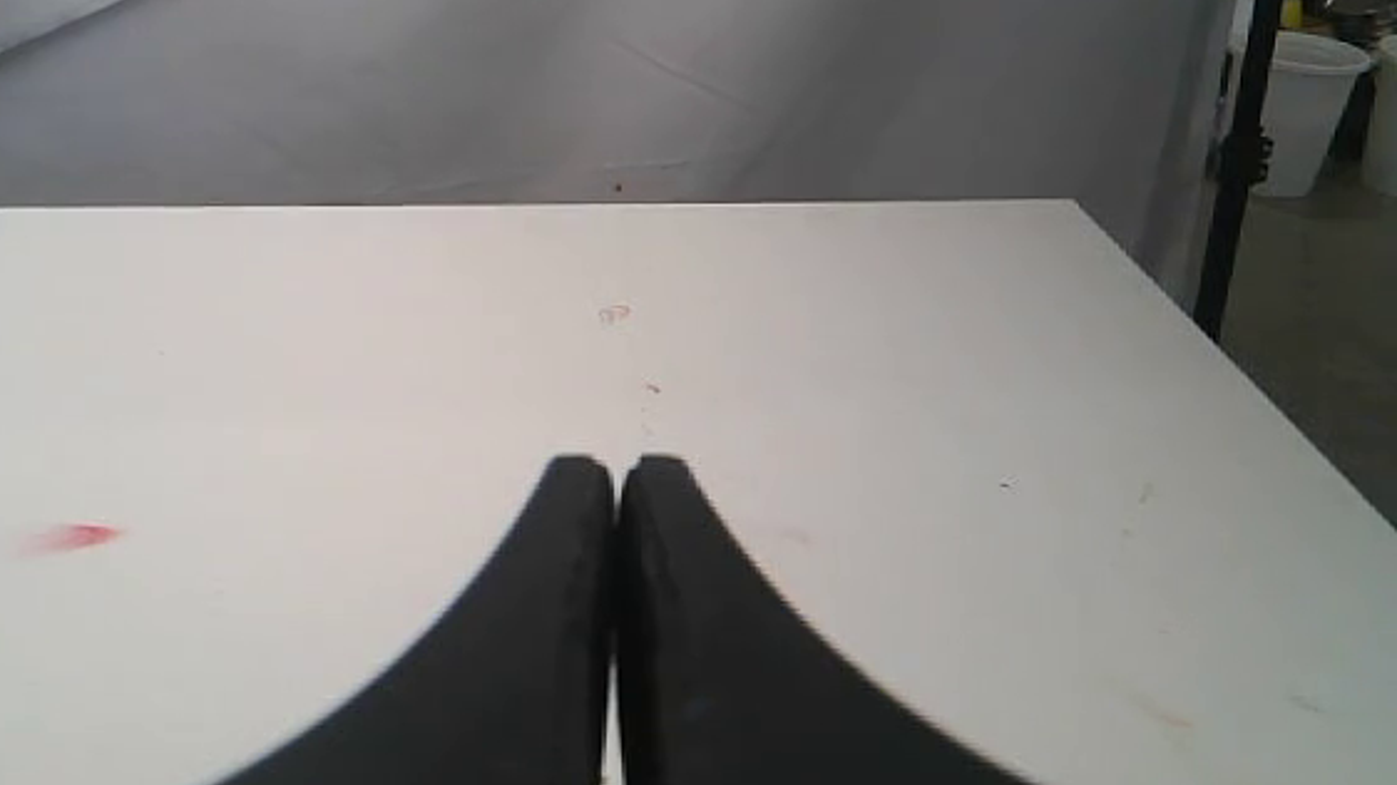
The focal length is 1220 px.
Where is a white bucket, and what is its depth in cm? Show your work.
Pixel: (1316, 68)
Opposite edges: (1297, 194), (1324, 37)
Size in the image = √((1324 − 1297)² + (194 − 37)²) = 159 px
Actual size ≈ 36.3 cm
Depth = focal length × actual size ÷ size in the image = 1220 × 36.3 ÷ 159 = 278.5 cm
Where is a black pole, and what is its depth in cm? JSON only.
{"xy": [1244, 147], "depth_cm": 95.9}
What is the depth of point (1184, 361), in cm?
56.2
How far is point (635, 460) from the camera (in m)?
0.485
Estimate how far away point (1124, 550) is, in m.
0.442
